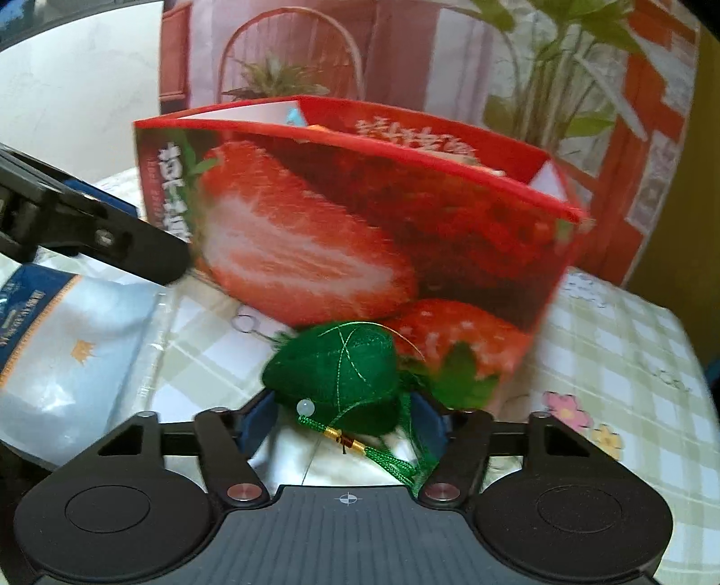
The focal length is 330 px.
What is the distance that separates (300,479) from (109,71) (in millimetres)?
1330

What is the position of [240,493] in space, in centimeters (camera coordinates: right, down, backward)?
(-2.0, 3.4, -5.6)

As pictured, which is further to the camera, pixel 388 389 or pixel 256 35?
pixel 256 35

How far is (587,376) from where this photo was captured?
22.1 cm

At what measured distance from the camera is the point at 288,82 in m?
0.56

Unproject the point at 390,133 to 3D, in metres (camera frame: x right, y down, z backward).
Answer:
(0.049, -0.201, -0.336)

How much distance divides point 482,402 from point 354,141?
153mm

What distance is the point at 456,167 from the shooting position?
0.12 meters

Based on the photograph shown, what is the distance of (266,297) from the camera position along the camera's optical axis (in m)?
0.22

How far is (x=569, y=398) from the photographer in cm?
20.2

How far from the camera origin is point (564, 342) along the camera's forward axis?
250 mm

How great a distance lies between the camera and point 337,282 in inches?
7.22

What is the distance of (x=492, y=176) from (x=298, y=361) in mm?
115

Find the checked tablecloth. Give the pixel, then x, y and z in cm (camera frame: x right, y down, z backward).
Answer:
(621, 356), at (26.5, 4.0, -24.3)

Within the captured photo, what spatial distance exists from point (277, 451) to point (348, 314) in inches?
3.37

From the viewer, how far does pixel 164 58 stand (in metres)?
0.69

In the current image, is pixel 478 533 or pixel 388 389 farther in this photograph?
pixel 388 389

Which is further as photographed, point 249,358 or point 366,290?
point 249,358
